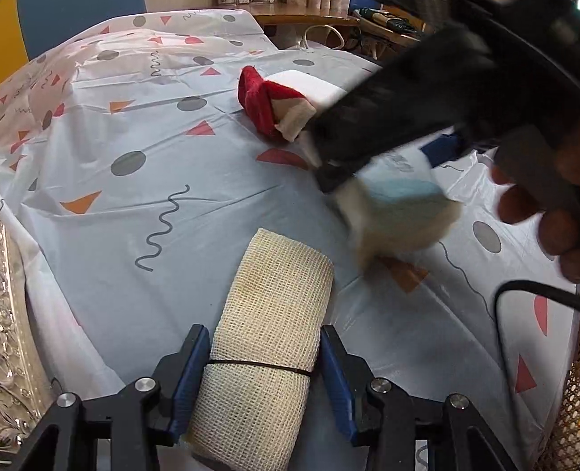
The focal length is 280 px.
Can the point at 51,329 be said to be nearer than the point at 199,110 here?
Yes

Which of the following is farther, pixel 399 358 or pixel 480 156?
pixel 480 156

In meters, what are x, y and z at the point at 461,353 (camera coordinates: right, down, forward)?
(0.096, 0.061, 0.120)

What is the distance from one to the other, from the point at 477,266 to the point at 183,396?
0.619 ft

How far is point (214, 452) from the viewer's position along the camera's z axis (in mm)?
72

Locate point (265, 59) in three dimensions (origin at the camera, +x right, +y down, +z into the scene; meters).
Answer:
(-0.029, -0.264, 0.349)

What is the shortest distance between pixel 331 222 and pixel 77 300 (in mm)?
156

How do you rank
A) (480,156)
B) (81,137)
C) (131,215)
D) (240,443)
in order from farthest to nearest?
(480,156), (81,137), (131,215), (240,443)

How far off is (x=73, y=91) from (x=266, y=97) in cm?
22.0

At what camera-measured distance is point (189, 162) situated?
0.191m

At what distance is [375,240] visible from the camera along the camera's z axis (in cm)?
13.4

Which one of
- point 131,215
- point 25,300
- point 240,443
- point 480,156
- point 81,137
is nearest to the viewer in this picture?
point 240,443

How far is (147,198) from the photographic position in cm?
16.6

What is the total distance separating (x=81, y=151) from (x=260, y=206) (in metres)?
0.174

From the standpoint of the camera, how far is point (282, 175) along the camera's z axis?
18.9 centimetres

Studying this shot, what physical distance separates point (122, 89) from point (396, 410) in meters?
0.355

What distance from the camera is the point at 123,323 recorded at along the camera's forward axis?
0.113 metres

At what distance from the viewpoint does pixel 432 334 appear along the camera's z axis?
12.6cm

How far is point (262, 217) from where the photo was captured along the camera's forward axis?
163 millimetres

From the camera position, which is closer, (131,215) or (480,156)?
(131,215)

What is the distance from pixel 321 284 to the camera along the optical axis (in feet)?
0.409

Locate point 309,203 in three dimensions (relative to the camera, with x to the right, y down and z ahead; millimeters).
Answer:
(12, -20, 174)

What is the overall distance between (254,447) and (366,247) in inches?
4.14
